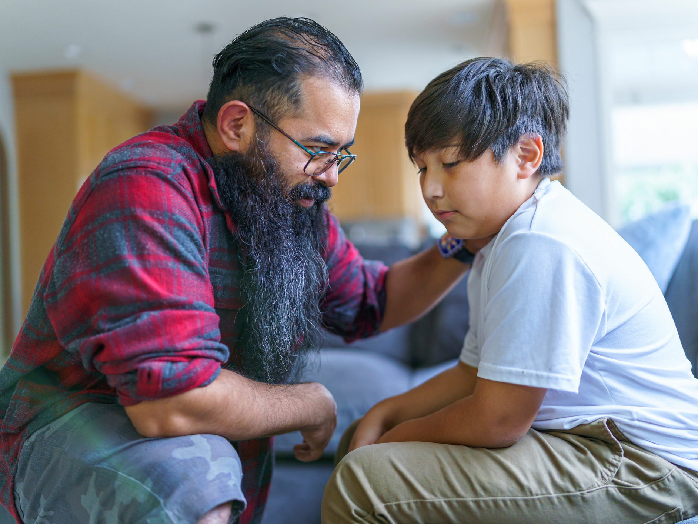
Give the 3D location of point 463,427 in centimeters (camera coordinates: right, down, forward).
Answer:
(18, 25, 89)

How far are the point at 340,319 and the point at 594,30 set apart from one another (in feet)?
13.8

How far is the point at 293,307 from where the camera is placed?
1.12m

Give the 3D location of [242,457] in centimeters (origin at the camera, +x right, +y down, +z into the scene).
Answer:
(-22, 40, 116)

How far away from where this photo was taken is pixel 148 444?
2.74ft

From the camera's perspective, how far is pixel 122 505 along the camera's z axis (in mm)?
803

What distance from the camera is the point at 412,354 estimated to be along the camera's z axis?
2.64 meters

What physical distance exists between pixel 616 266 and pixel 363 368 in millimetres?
1376

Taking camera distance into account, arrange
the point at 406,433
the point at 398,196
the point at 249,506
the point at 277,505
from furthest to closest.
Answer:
the point at 398,196
the point at 277,505
the point at 249,506
the point at 406,433

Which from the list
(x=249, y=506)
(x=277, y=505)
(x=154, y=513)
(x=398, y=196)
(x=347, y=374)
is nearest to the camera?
(x=154, y=513)

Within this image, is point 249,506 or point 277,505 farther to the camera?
point 277,505

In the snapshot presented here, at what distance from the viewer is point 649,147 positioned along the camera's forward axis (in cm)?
670

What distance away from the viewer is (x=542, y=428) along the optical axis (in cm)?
95

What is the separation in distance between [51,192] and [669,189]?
6804mm

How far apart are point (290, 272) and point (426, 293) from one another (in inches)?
16.4

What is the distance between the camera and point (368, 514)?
0.86 metres

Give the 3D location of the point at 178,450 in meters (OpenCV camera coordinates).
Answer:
(-0.25, 0.27, 0.82)

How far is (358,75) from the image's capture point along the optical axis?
1.14m

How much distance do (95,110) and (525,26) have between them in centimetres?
457

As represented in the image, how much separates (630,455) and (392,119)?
6.88 m

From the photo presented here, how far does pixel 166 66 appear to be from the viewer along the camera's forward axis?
19.9 ft

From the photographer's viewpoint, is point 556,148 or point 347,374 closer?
point 556,148

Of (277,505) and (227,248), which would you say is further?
(277,505)
